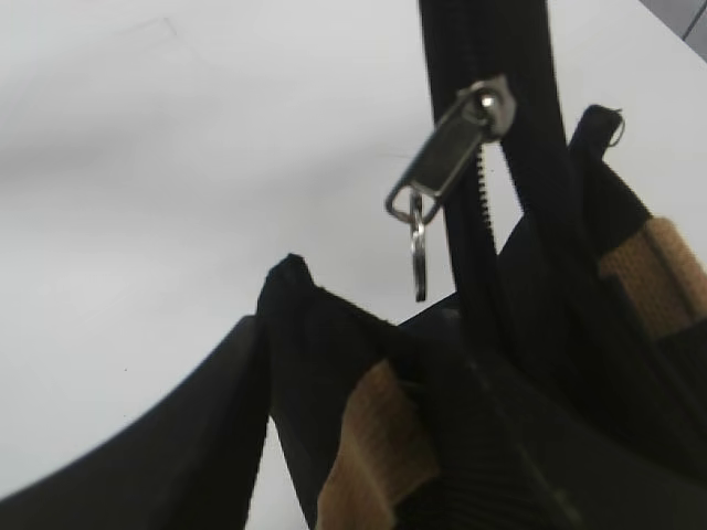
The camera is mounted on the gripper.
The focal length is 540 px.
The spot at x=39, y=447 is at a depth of 32 cm.
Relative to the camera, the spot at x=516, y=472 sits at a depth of 7 cm.
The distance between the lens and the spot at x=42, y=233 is 38 cm.
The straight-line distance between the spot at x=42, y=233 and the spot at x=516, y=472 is 40 cm.
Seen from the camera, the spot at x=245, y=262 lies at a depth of 36 cm.
